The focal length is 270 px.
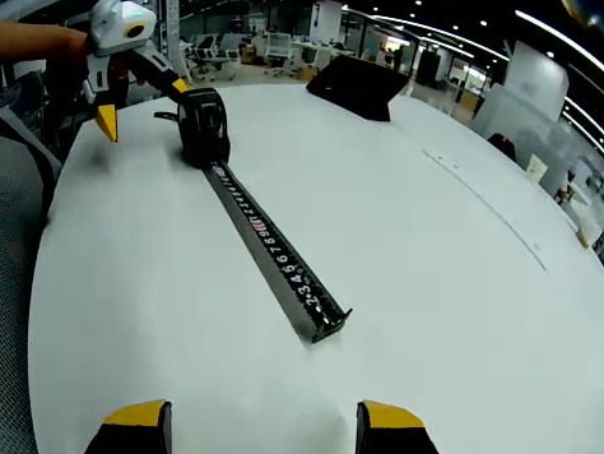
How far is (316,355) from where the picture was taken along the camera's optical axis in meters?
0.153

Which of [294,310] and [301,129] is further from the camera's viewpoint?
[301,129]

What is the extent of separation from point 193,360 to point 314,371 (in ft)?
0.241

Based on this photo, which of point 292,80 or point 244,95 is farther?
point 292,80

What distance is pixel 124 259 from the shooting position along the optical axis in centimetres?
17.7

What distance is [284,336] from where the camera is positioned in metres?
0.159

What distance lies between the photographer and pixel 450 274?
230 millimetres

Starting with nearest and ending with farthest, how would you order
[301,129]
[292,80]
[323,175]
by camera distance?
[323,175], [301,129], [292,80]

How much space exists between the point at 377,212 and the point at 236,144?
19.4cm

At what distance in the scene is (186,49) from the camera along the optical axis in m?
3.225

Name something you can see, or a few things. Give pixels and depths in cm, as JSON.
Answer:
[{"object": "blade", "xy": [274, 254], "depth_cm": 19.2}, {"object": "case", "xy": [200, 125], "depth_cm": 26.8}]

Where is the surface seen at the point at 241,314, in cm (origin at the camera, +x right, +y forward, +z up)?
(-3.9, 16.4, -5.6)

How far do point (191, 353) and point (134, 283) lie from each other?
71mm

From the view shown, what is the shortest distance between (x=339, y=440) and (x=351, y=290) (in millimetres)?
107

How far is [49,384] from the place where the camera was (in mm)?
91

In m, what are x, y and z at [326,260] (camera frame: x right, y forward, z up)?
(0.020, 0.212, -0.026)

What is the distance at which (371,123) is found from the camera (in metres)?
0.501

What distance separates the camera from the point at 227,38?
330.0 centimetres
